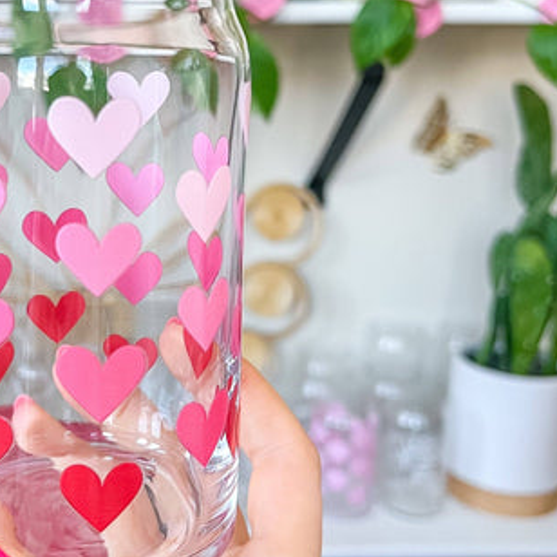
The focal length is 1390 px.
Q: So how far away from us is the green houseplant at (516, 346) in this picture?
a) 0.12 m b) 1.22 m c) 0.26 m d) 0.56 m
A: b)
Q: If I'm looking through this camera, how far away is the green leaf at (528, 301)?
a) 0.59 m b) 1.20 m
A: b)
